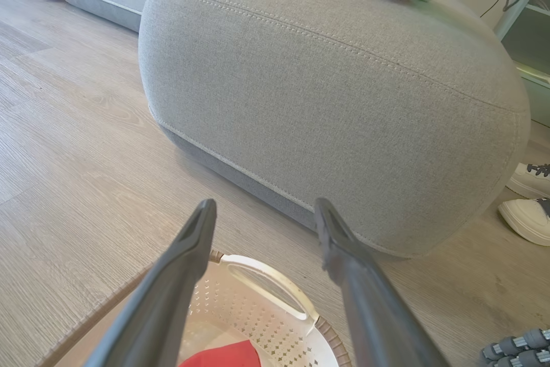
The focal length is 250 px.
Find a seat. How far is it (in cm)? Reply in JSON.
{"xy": [335, 102], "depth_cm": 27.6}
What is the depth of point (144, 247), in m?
0.408
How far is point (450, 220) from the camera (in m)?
0.291
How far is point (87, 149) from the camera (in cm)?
52.8
